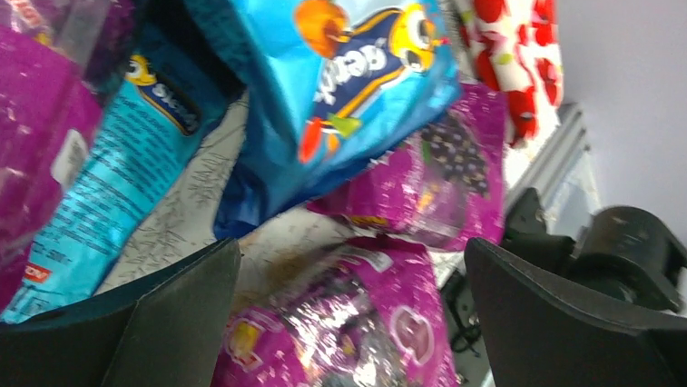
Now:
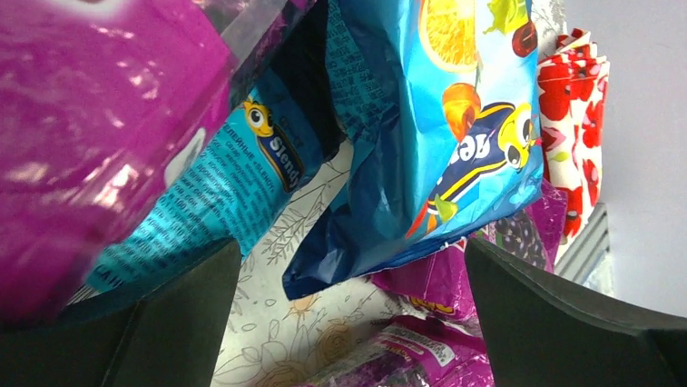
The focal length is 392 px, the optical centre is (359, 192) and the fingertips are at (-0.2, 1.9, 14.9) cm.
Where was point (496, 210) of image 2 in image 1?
[418, 118]
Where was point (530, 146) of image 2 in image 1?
[435, 47]
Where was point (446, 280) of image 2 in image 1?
[370, 192]
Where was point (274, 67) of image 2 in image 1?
[151, 19]
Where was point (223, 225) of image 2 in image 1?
[120, 175]
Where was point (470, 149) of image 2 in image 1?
[360, 63]
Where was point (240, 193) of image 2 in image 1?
[128, 142]
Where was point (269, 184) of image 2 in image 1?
[162, 130]
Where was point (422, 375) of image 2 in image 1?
[358, 282]
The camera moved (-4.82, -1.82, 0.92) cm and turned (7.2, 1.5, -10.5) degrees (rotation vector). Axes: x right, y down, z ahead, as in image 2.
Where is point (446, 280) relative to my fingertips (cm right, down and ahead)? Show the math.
Match in image 1: (370, 192)
Lens distortion: small
Corrected for the turn = (370, 192) rotated by (-7.2, -1.5, 10.5) degrees = (355, 242)
Shift in x = 355 - 446 = -91 px
Pixels from centre = 355 - 359 = -4 px
Depth = (focal length * move right - pixels from centre * move ahead) / shift = (392 * (-4.82) - (-4) * 0.92) / (-91) = (-1889.44 - (-3.68)) / (-91) = -1885.76 / (-91) = 20.7 cm
Right of the camera = (x - centre x) * depth / focal length = (446 - 359) * 20.7 / 392 = 4.6 cm
Down from the camera = (y - centre y) * depth / focal length = (280 - 192) * 20.7 / 392 = 4.6 cm
From the fingertips = (right, down, depth) - fingertips = (4.6, 4.6, 20.7) - (-0.2, 1.9, 14.9) = (4.8, 2.7, 5.8) cm
Is that point where the fingertips would close? no
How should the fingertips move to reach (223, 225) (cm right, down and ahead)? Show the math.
Match in image 1: (120, 175)
Lens distortion: small
Corrected for the turn = (120, 175) rotated by (-7.2, -1.5, 10.5) degrees = (110, 179)
Shift in x = 110 - 223 = -113 px
Pixels from centre = 110 - 359 = -249 px
Depth = (focal length * move right - pixels from centre * move ahead) / shift = (392 * (-4.82) - (-249) * 0.92) / (-113) = (-1889.44 - (-229.08)) / (-113) = -1660.36 / (-113) = 14.7 cm
Right of the camera = (x - centre x) * depth / focal length = (223 - 359) * 14.7 / 392 = -5.1 cm
Down from the camera = (y - centre y) * depth / focal length = (225 - 192) * 14.7 / 392 = 1.2 cm
From the fingertips = (right, down, depth) - fingertips = (-5.1, 1.2, 14.7) - (-0.2, 1.9, 14.9) = (-4.9, -0.7, -0.2) cm
Is that point where the fingertips would close? maybe
